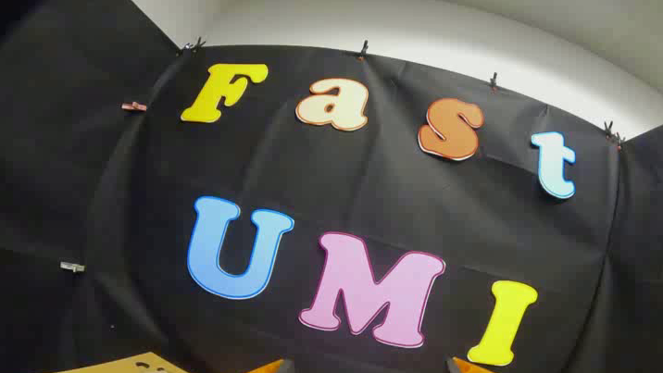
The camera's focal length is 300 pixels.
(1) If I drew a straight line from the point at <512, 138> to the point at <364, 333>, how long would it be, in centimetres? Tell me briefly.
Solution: Around 86.8 cm.
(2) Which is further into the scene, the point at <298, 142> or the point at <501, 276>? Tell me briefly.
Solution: The point at <298, 142>, it's more distant.
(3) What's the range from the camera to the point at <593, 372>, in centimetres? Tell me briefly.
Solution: I'd say 50.6 cm.
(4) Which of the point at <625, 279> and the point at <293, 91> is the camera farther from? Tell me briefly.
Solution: The point at <293, 91>.
